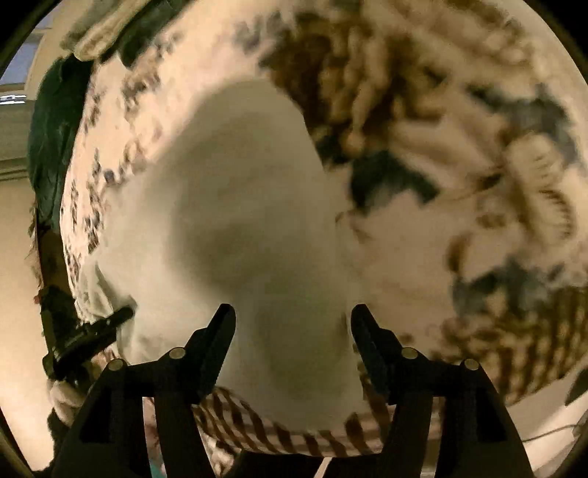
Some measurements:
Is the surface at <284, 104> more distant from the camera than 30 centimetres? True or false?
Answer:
false
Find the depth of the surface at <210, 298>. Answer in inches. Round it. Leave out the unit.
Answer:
7
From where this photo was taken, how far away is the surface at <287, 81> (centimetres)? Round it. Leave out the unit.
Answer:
12
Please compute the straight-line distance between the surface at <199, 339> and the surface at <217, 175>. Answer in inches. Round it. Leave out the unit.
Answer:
5
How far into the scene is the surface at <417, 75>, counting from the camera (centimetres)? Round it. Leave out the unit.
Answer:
9
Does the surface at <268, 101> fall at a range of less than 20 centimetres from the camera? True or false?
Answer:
true
